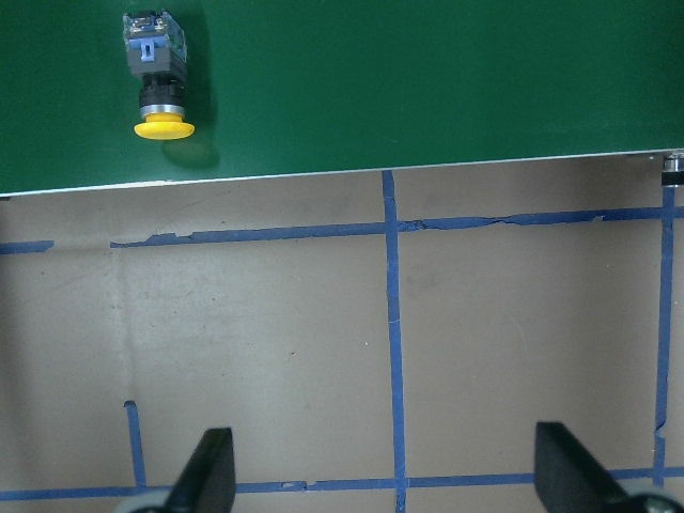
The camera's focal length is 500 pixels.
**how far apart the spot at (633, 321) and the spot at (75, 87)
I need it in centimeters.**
49

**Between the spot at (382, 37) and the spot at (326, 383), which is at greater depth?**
spot at (326, 383)

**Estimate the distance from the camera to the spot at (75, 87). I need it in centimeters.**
36

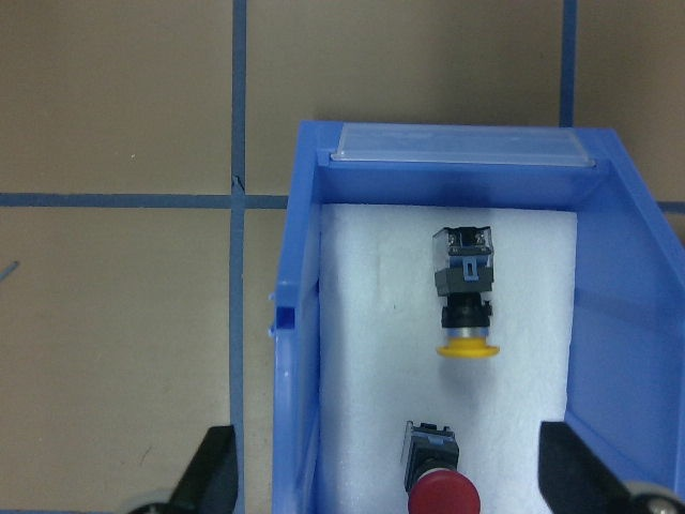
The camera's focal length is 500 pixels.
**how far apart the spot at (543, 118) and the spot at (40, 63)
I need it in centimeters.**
40

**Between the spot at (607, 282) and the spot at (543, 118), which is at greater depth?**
spot at (543, 118)

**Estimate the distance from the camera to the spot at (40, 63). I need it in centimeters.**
39

